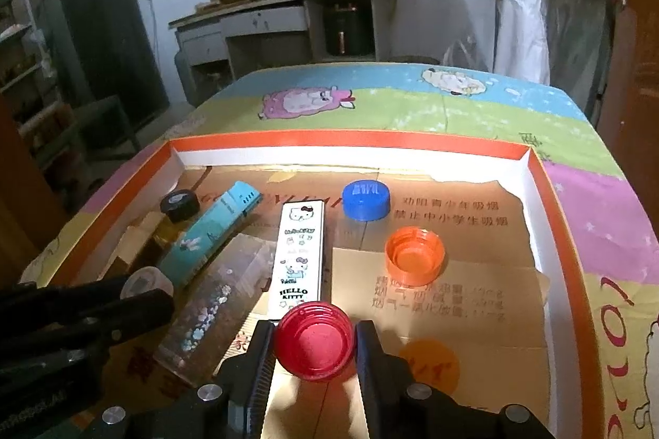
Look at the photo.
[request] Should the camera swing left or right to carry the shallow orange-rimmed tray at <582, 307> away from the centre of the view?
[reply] Left.
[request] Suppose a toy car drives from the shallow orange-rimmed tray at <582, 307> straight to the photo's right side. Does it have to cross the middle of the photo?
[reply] No.
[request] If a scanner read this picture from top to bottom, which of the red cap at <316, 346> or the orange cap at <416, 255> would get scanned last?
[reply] The red cap.
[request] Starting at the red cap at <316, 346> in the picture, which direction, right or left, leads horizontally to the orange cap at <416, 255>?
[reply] Right.
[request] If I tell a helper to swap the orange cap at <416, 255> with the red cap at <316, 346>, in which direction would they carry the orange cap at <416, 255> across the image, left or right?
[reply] Left.
